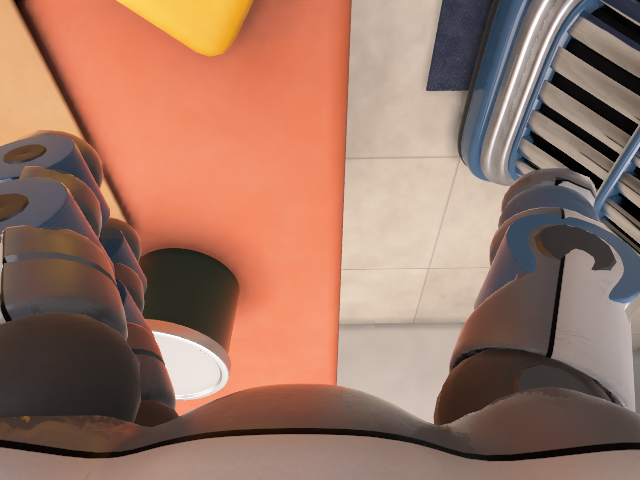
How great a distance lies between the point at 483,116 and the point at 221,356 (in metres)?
0.86

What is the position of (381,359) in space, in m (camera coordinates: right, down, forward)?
(0.269, 0.522, 1.536)

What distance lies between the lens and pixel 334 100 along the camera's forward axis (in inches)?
8.26

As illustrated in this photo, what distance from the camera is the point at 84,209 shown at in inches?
3.15

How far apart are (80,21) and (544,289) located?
0.23 meters

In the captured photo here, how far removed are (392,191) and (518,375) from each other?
3.757ft

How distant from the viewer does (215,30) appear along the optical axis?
15.4 cm

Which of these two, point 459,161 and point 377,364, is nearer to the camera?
point 459,161

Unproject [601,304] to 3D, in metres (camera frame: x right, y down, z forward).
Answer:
(0.051, 0.012, 0.064)

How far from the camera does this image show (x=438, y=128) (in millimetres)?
1019

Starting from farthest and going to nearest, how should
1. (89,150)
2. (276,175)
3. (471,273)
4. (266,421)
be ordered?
(471,273), (276,175), (89,150), (266,421)

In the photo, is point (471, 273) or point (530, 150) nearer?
point (530, 150)

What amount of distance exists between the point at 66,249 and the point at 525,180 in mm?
115

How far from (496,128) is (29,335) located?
0.95 metres

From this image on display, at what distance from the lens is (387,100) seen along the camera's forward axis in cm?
96.4

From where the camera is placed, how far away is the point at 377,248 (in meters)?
1.34

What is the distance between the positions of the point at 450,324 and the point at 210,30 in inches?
67.76

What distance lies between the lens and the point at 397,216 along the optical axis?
123.7 cm

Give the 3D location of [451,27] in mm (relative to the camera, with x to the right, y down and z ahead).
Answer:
(313, -506, 837)

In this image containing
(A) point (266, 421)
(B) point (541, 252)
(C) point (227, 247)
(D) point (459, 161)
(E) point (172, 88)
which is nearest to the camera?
(A) point (266, 421)

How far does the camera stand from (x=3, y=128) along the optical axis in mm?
209

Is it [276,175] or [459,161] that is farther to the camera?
[459,161]

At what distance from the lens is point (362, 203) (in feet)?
3.93
